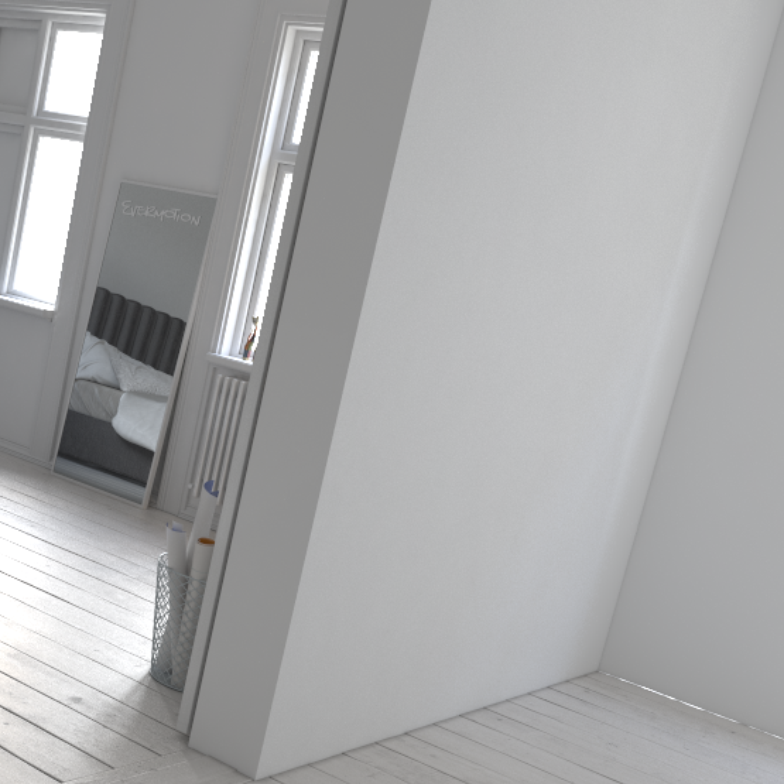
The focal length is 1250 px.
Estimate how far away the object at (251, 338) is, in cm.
593.5
